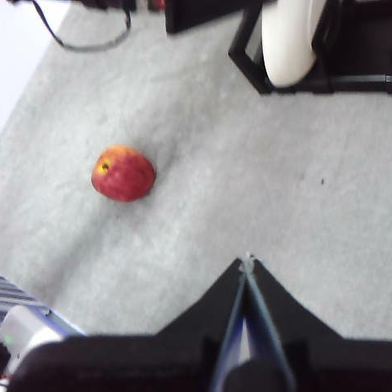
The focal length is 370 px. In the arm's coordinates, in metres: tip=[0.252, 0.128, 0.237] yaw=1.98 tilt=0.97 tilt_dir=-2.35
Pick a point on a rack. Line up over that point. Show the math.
Rack: at (342, 77)
Going straight down, the gripper lands at: (375, 341)
Offset right in the image ≈ 0.013 m, after correcting for the viewing angle (in raw pixels, the point is left of the landing spot)
Offset up in the image ≈ 0.260 m
Image right, in the arm's axes = (cos(yaw), sin(yaw)) = (cos(1.98), sin(1.98)) = (-0.398, 0.917)
Image up, in the arm's axes = (-sin(yaw), cos(yaw)) = (-0.917, -0.398)
Move = offset right * image right + offset up * image up = 0.013 * (-0.398, 0.917) + 0.260 * (-0.917, -0.398) = (-0.244, -0.092) m
New position = tip + move = (0.252, 0.128) + (-0.244, -0.092) = (0.008, 0.036) m
Length of the move = sqrt((-0.244)^2 + (-0.092)^2) = 0.261 m
Lined up already (within 0.02 m)? 0.261 >= 0.02, so no
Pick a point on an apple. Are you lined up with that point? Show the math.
Apple: at (123, 171)
Going straight down, the gripper lands at: (375, 341)
Offset right in the image ≈ -0.264 m
Offset up in the image ≈ 0.204 m
Image right, in the arm's axes = (cos(yaw), sin(yaw)) = (cos(1.98), sin(1.98)) = (-0.398, 0.917)
Image up, in the arm's axes = (-sin(yaw), cos(yaw)) = (-0.917, -0.398)
Move = offset right * image right + offset up * image up = -0.264 * (-0.398, 0.917) + 0.204 * (-0.917, -0.398) = (-0.082, -0.323) m
New position = tip + move = (0.252, 0.128) + (-0.082, -0.323) = (0.170, -0.195) m
Length of the move = sqrt((-0.082)^2 + (-0.323)^2) = 0.333 m
Lined up (within 0.02 m)? 0.333 >= 0.02, so no
